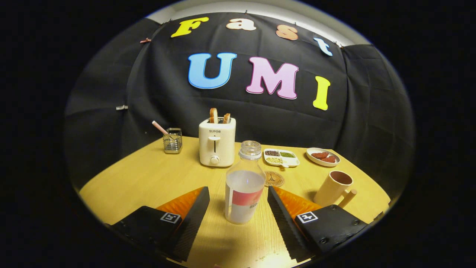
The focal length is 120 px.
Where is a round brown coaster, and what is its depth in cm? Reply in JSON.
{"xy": [275, 179], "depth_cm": 35.5}
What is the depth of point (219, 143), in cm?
37.5
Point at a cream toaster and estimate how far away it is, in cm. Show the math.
Pixel: (215, 133)
Edge pixels: (199, 142), (234, 142)
Apparent span = 234 - 199 = 35 px
Real span ~ 11.4 cm
Depth = focal length * real span / apparent span = 120 * 11.4 / 35 = 39.1 cm
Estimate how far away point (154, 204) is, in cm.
18.4
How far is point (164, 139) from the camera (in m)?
0.44
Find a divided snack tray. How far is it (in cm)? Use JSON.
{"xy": [290, 161], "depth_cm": 48.7}
